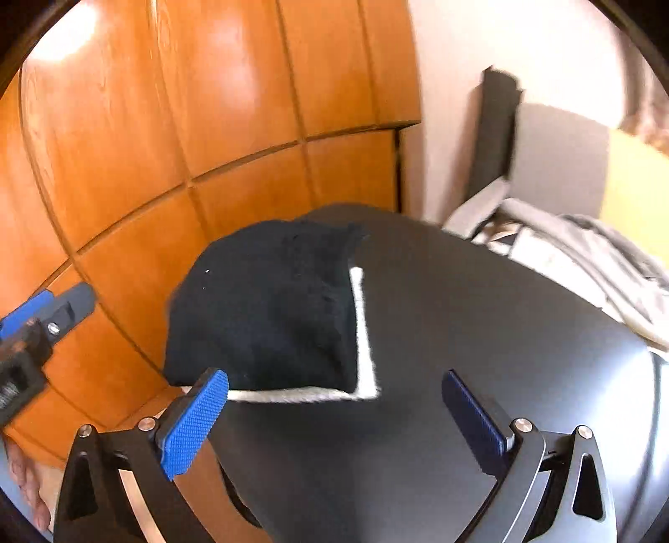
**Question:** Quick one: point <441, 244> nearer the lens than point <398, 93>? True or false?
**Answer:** true

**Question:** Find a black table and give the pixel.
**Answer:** <481, 313>

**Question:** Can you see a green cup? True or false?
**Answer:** false

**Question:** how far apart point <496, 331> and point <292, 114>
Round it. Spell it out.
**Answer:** eighty-seven centimetres

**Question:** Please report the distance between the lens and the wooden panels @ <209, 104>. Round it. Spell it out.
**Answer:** fifty-three centimetres

